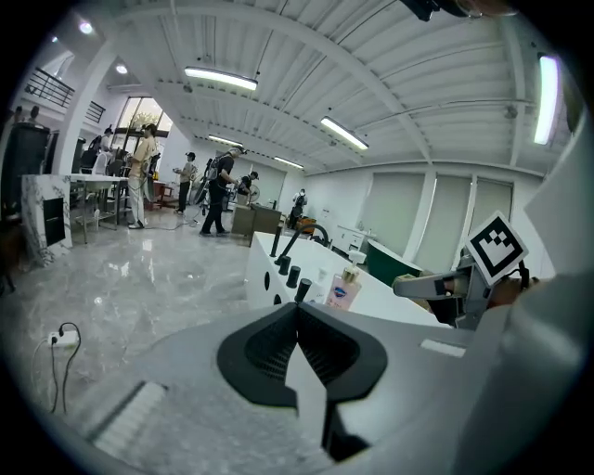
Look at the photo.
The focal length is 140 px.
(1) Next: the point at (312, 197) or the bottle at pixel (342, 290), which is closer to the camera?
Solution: bottle at pixel (342, 290)
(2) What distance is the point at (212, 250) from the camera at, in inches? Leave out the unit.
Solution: 76.0
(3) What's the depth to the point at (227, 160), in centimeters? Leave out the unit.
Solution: 205.1
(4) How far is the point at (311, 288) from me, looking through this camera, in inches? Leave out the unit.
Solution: 16.2
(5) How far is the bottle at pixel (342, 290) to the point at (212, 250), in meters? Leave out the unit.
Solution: 2.126
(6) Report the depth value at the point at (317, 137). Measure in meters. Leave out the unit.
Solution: 2.979
